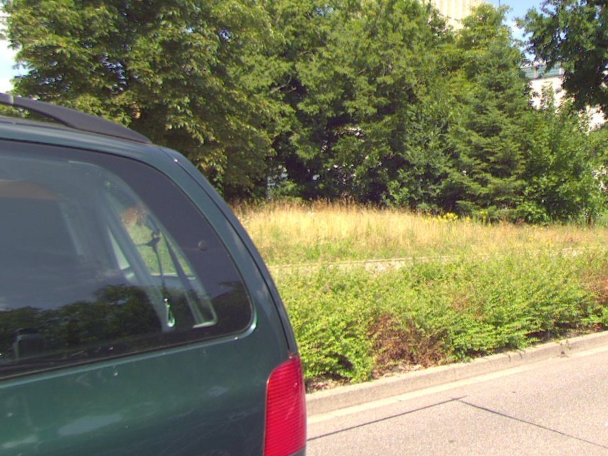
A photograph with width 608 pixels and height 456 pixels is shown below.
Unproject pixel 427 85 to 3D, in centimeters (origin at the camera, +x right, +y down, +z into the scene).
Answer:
(610, -670, 3067)

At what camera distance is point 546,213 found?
2142 cm

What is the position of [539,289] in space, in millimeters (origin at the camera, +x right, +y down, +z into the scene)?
(2489, 626, 6510)

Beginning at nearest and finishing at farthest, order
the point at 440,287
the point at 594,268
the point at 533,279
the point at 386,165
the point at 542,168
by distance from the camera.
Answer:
the point at 440,287
the point at 533,279
the point at 594,268
the point at 542,168
the point at 386,165

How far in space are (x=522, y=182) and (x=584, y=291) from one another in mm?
16082

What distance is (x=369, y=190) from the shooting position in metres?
27.9

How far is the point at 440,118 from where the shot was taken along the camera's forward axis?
87.2 ft

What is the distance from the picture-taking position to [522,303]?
6.13 meters

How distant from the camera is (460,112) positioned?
2683 cm

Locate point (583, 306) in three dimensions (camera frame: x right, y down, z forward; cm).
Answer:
(342, 93, 751)

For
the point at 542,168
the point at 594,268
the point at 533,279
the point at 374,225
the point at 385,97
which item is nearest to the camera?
the point at 533,279

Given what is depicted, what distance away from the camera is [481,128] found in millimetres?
23752

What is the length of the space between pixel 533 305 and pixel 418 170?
1905cm

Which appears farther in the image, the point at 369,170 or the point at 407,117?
the point at 369,170

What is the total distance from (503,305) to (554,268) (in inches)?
31.5

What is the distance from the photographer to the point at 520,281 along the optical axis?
6584 mm

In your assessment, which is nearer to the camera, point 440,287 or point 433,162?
point 440,287

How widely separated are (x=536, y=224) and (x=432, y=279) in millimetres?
13033

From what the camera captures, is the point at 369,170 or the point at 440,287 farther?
the point at 369,170

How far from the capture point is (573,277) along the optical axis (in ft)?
24.0

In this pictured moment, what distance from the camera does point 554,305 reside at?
21.3ft

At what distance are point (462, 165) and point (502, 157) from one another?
1.54 metres

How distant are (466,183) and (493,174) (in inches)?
56.1
